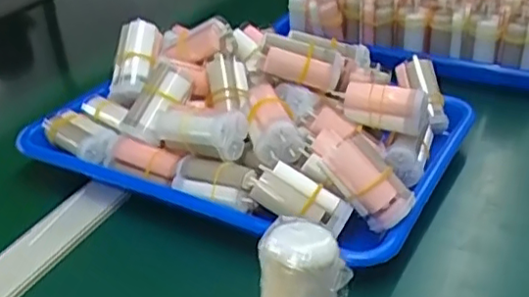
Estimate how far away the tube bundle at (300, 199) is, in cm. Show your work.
Edge pixels: (259, 167), (348, 219)
True size ~ 7.0 cm
Size in the image = sqrt((348 - 259)**2 + (219 - 167)**2) = 103 px
Focal length ~ 610 px
Distance from the camera = focal length * true size / size in the image = 610 * 7.0 / 103 = 41.5 cm
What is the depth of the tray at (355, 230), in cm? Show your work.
Edge pixels: (14, 144), (451, 161)
True size ~ 36.6 cm
Size in the image = sqrt((451 - 14)**2 + (161 - 144)**2) = 437 px
Distance from the camera = focal length * true size / size in the image = 610 * 36.6 / 437 = 51.1 cm
